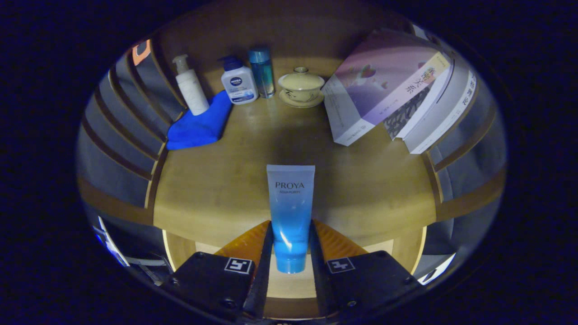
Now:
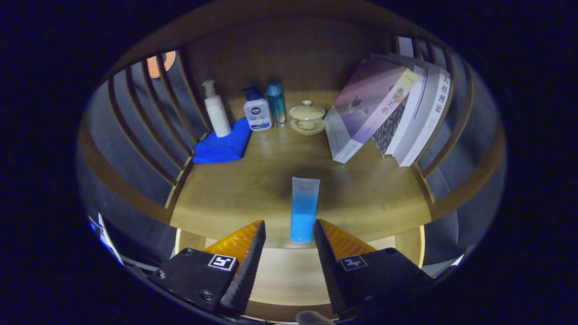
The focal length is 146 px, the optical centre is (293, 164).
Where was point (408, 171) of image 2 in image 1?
[418, 161]
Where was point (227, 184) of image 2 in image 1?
[205, 176]
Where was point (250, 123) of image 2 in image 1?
[230, 95]
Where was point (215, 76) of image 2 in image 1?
[187, 50]
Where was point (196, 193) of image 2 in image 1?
[174, 188]
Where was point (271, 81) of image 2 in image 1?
[255, 47]
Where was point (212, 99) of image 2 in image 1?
[185, 74]
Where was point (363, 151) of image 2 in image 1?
[372, 132]
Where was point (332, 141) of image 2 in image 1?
[333, 118]
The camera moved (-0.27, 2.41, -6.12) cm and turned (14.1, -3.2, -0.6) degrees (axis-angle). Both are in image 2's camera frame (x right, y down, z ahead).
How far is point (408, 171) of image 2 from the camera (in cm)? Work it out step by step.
Match in image 1: (418, 161)
Lens distortion: too large to triangulate
Depth by eye ≈ 24.1 cm
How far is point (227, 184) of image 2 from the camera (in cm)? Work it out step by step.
Match in image 1: (205, 176)
Lens distortion: too large to triangulate
Depth by eye ≈ 26.0 cm
